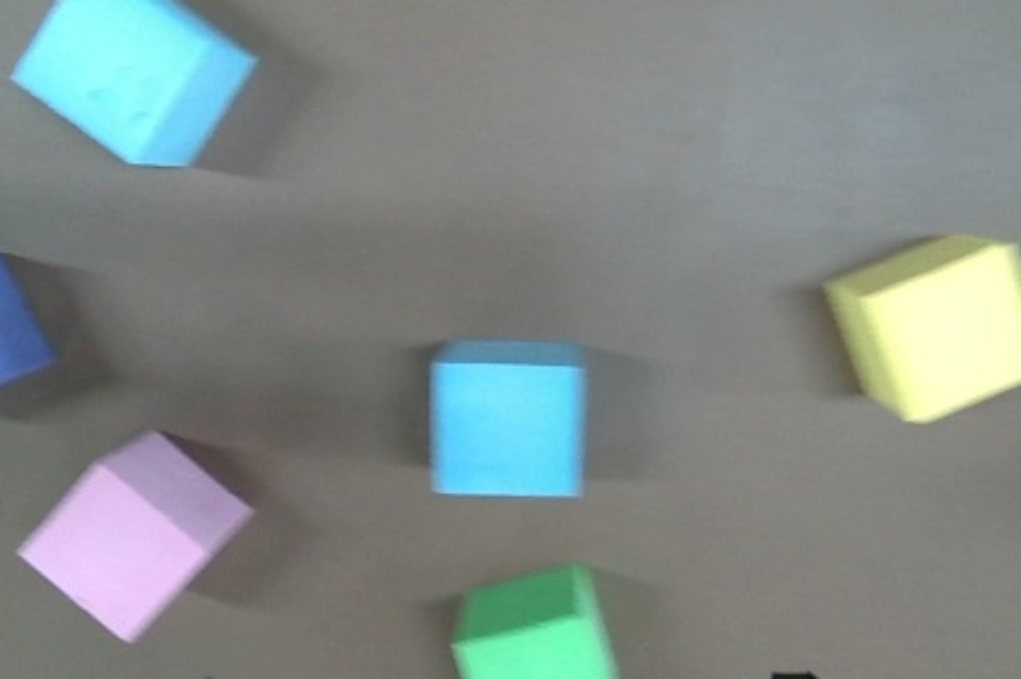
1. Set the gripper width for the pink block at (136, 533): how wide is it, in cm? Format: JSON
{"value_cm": 8}
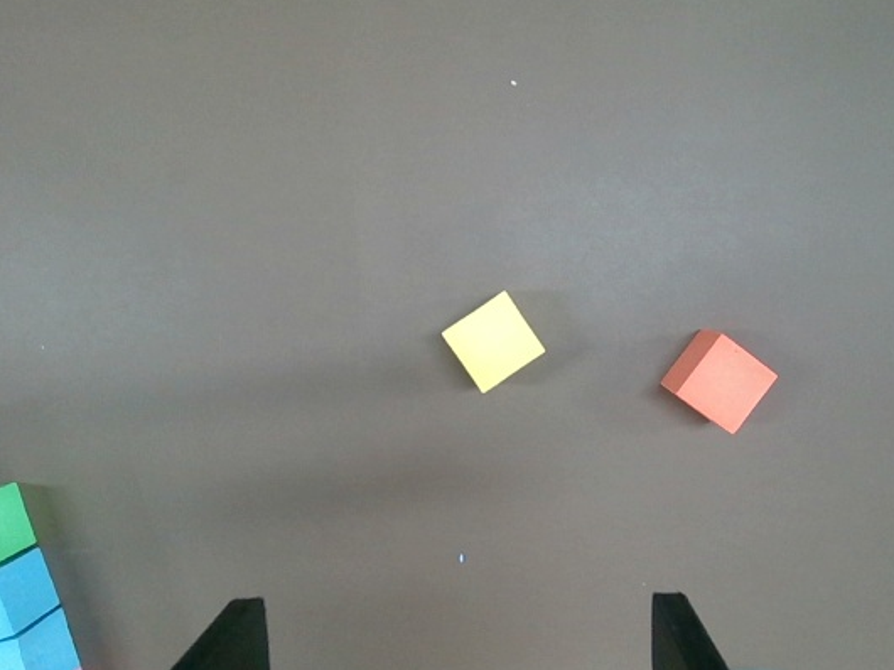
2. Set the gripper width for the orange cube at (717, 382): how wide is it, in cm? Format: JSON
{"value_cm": 8}
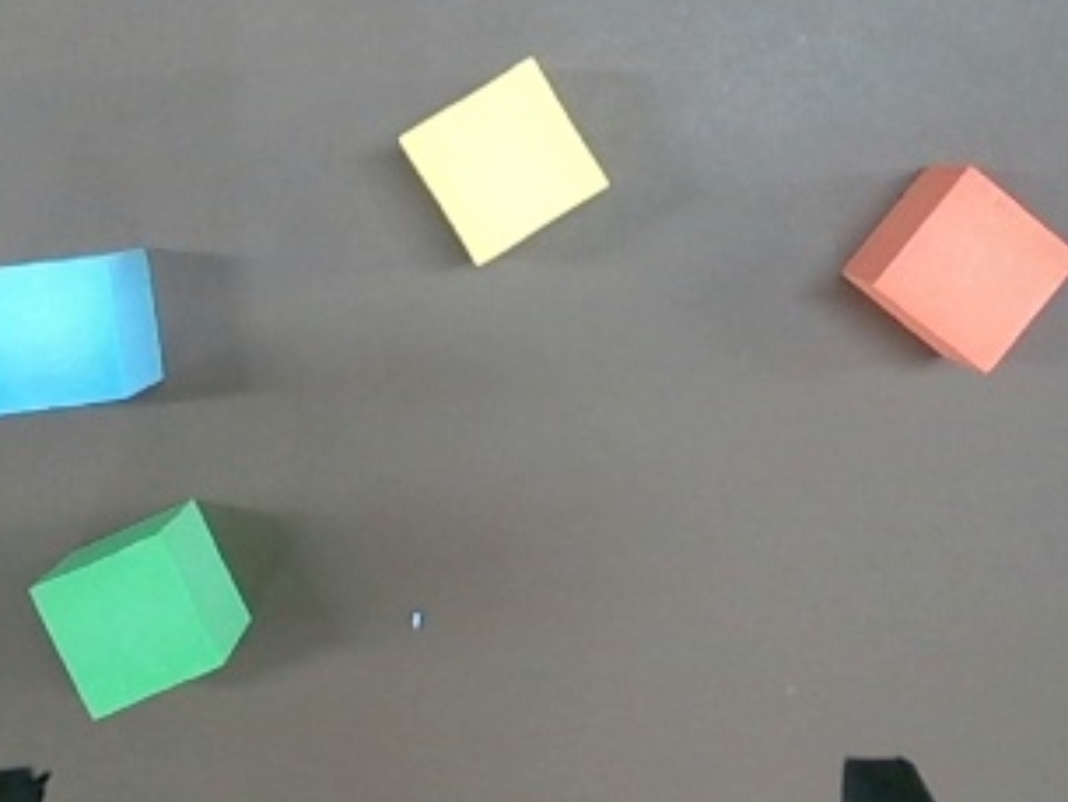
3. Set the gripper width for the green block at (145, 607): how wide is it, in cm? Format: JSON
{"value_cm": 8}
